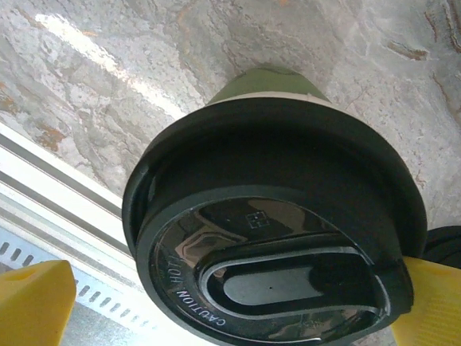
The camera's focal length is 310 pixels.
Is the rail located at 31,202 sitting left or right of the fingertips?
left

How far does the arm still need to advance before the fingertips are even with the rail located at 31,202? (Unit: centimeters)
13.3

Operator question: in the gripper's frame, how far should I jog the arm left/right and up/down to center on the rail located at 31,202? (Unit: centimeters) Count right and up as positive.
[-15.0, -6.4]

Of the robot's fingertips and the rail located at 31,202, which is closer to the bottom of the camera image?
the robot's fingertips

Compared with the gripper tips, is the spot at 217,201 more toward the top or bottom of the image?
top

